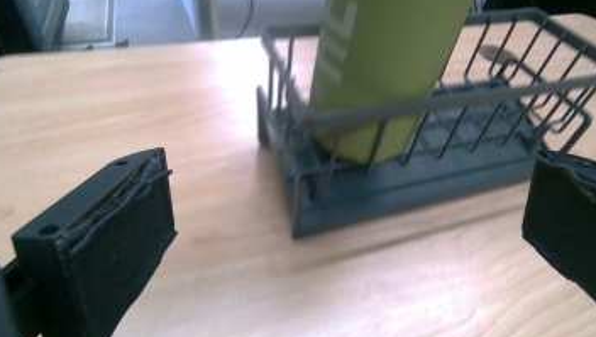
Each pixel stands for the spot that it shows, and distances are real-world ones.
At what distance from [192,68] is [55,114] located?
0.126 m

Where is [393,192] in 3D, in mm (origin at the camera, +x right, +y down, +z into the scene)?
(67, 16, 256)

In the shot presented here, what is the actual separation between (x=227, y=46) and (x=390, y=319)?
12.55 inches

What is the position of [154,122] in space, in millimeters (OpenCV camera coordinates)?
(-120, -39, 312)

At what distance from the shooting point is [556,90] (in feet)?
0.721

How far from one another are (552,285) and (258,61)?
0.321 m

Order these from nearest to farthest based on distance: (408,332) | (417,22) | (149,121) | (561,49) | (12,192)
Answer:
(417,22) → (408,332) → (12,192) → (149,121) → (561,49)

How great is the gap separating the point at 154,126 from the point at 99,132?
43mm

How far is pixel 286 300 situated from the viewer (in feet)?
0.718

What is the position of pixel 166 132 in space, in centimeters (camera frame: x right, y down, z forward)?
(-10.8, -3.0, 30.5)

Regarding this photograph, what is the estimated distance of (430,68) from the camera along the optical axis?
0.182 metres

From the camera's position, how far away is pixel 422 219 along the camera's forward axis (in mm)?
265

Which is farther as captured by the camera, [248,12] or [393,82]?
[248,12]

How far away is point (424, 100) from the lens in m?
0.194

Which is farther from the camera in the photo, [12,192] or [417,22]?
[12,192]

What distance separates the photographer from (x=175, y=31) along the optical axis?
165.3 centimetres

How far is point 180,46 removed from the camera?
39.4cm

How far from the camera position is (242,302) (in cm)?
21.7

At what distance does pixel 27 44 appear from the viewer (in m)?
1.148

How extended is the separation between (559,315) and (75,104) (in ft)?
1.294

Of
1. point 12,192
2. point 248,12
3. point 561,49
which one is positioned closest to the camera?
point 12,192

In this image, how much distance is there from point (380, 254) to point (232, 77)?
0.739 ft

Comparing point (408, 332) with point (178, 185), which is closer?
point (408, 332)
